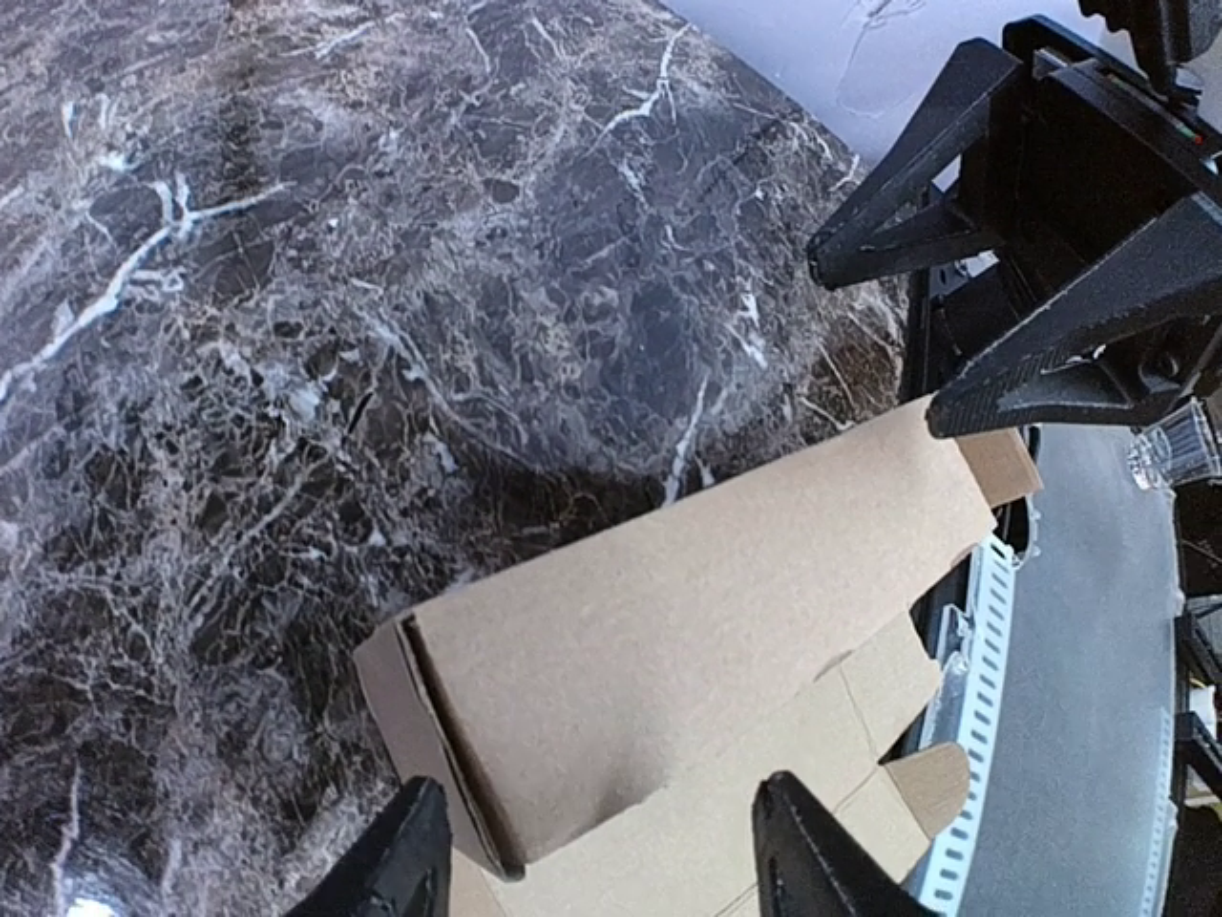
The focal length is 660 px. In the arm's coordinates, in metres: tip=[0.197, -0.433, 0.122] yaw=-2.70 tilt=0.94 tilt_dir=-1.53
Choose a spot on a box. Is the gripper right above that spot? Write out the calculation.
Box: at (562, 688)
Going straight down, the gripper lands at: (572, 802)
Error right in the image ≈ -0.001 m
Error up in the image ≈ 0.021 m
Image right, in the arm's axes = (cos(yaw), sin(yaw)) = (cos(-2.70), sin(-2.70)) = (-0.904, -0.427)
Image up, in the arm's axes = (-sin(yaw), cos(yaw)) = (0.427, -0.904)
Move = error right × image right + error up × image up = -0.001 × (-0.904, -0.427) + 0.021 × (0.427, -0.904) = (0.010, -0.019) m
Target = tip + move = (0.197, -0.433) + (0.010, -0.019) = (0.207, -0.452) m
Distance to move = √(0.010² + (-0.019)²) = 0.021 m
Lined up (within 0.02 m)? 0.021 ≥ 0.02, so no
